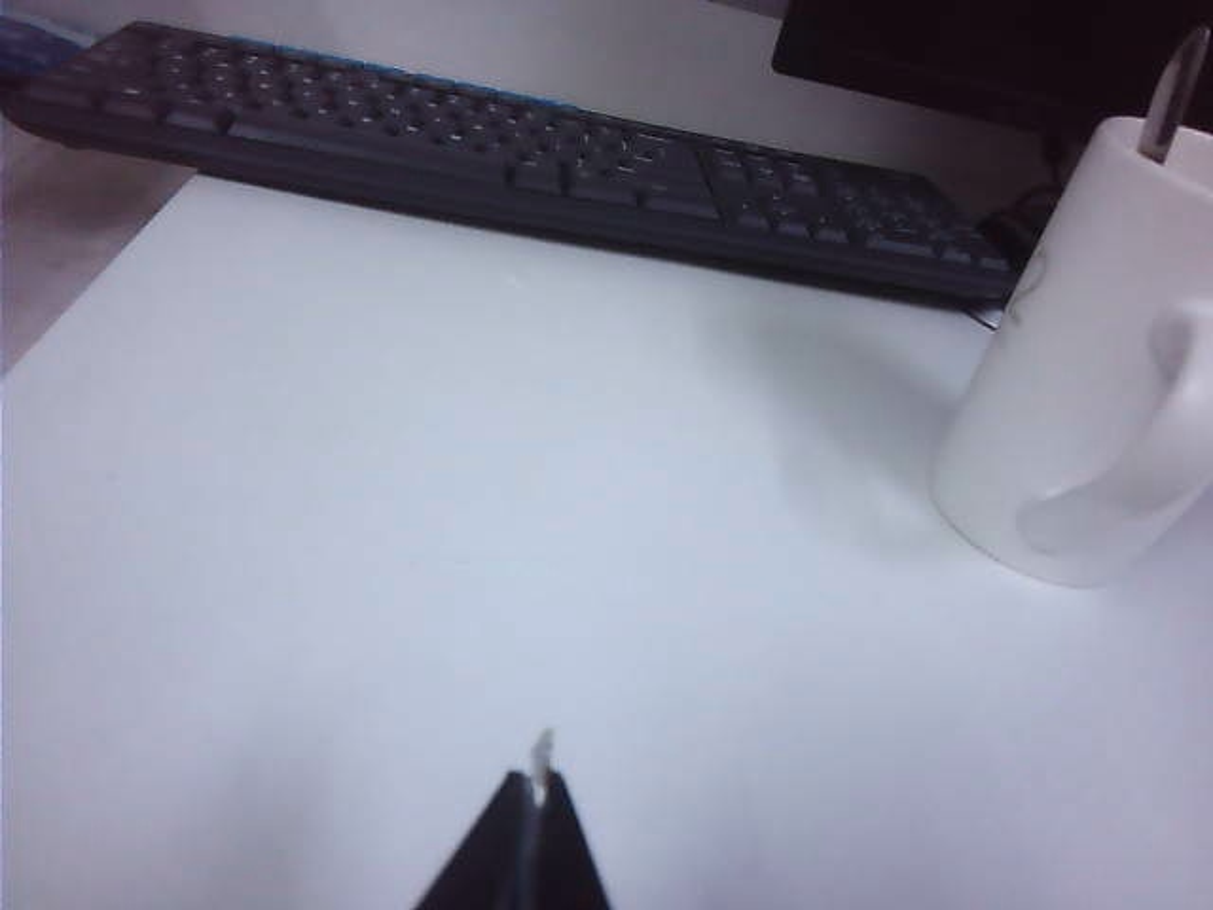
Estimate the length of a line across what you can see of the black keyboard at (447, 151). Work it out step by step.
True span ≈ 43.5 cm
Edges: (42, 70), (1005, 263)
Apparent span = √((1005 − 42)² + (263 − 70)²) = 982 px
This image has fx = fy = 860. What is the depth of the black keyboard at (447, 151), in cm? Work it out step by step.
Depth = focal length × true span ÷ apparent span = 860 × 43.5 ÷ 982 = 38.1 cm
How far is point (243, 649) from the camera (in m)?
0.190
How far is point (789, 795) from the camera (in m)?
0.192
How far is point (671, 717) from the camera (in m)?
0.201
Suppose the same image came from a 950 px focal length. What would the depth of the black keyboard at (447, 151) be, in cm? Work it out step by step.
Depth = focal length × true span ÷ apparent span = 950 × 43.5 ÷ 982 = 42.1 cm
